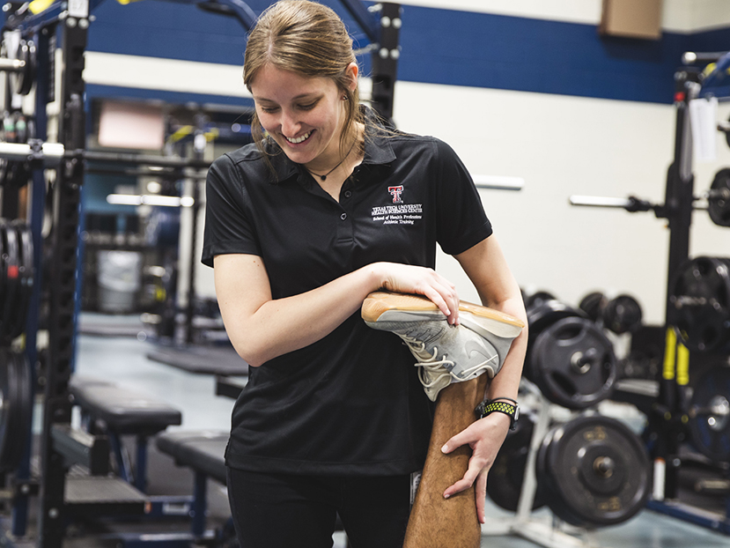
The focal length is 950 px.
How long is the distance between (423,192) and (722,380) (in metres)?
3.96

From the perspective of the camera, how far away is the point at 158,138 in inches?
481

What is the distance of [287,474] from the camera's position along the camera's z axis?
52.5 inches

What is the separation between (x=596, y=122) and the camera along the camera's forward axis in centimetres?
950

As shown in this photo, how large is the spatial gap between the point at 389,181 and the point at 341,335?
0.23 metres

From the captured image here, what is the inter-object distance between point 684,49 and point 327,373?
9.52 metres

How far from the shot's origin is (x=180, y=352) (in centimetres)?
1034

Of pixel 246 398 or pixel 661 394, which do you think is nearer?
pixel 246 398

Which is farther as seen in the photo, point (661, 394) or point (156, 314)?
point (156, 314)

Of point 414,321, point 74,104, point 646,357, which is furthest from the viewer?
point 646,357

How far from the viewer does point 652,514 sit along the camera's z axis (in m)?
5.39

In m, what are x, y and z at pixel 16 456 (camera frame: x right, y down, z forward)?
(-1.48, 0.78, 3.97)

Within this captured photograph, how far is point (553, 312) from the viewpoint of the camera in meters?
4.19

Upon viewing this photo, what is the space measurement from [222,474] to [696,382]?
2.80 meters

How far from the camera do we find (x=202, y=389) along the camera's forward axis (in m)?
8.34

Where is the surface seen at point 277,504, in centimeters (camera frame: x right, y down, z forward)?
(-12, 32, 134)

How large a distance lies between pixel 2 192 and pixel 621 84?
22.1 feet

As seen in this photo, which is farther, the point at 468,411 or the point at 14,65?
the point at 14,65

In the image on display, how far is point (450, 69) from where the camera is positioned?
29.7 ft

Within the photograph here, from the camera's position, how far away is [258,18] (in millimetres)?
1385

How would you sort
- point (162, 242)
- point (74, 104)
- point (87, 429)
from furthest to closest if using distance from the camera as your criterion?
1. point (162, 242)
2. point (87, 429)
3. point (74, 104)

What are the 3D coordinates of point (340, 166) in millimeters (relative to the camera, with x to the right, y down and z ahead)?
(-36, -156, 1379)

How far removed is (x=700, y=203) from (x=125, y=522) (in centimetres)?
711
